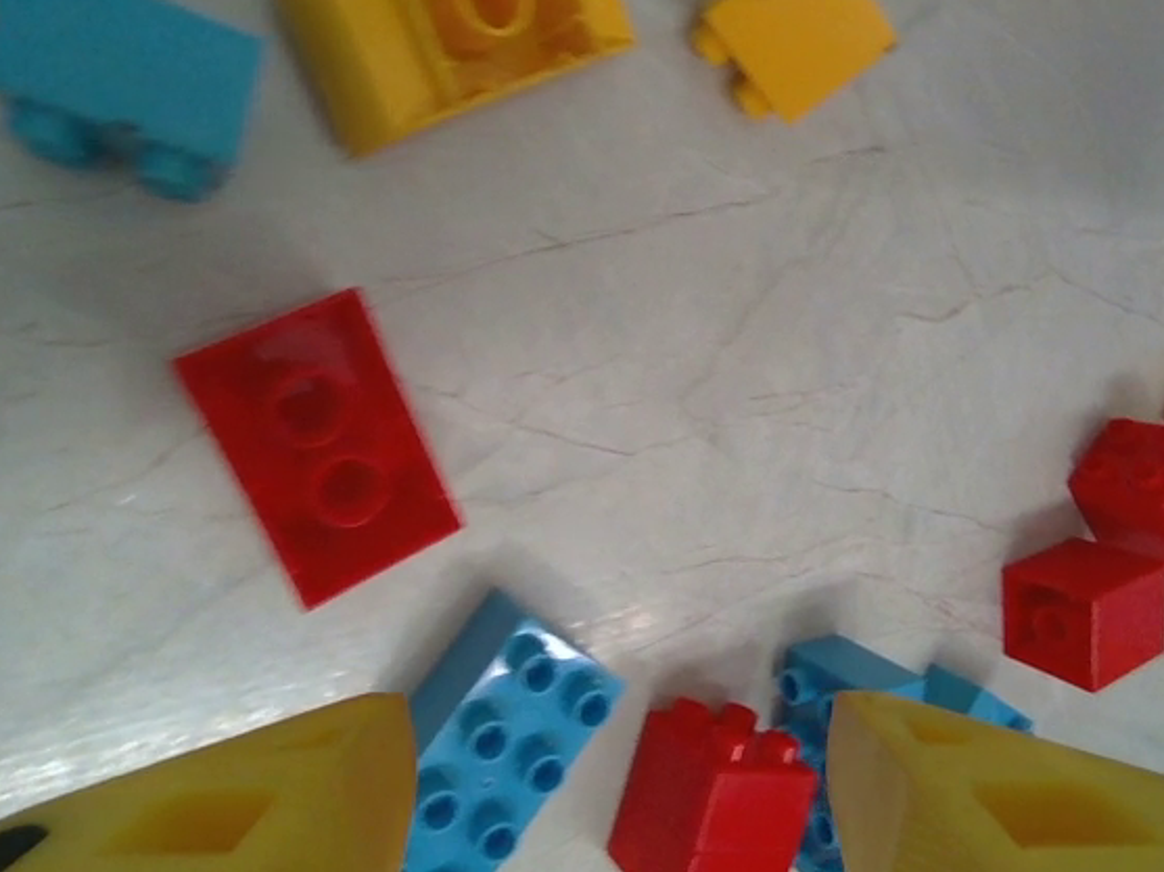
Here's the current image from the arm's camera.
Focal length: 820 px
<question>The blue brick seen at <504, 749> is fixed in place; which horizontal direction should the flat red brick seen at <318, 442> be shifted to reach it?</question>
<answer>right</answer>
<question>Relative to the photo, should the blue brick seen at <504, 749> be pushed down or up so it arrives at the flat red brick seen at <318, 442>?</question>
<answer>up</answer>
<question>Does the flat red brick seen at <318, 442> stay within the width that fits between gripper fingers opened to 5 cm? (yes/no)</question>
<answer>yes</answer>
